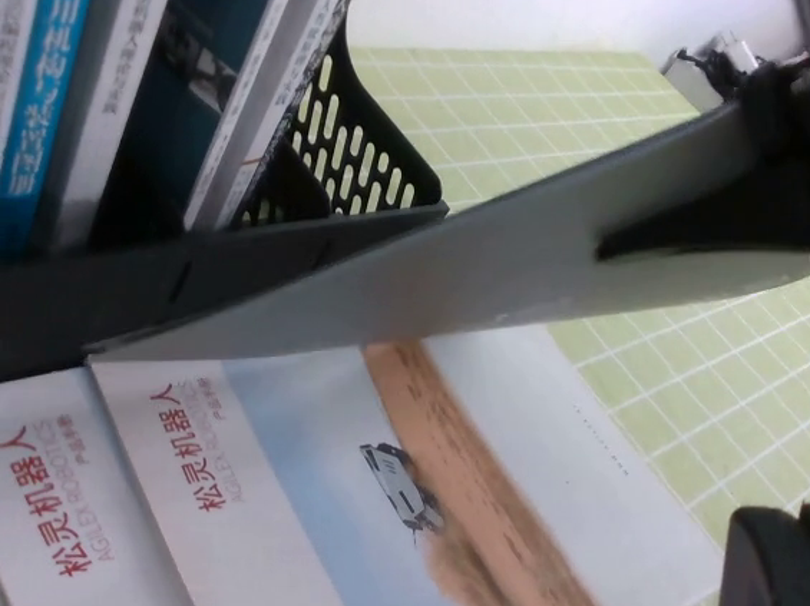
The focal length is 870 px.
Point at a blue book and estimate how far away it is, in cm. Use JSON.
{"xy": [55, 30], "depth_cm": 28.9}
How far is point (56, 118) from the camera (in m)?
0.322
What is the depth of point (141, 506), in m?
0.360
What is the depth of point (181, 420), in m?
0.394
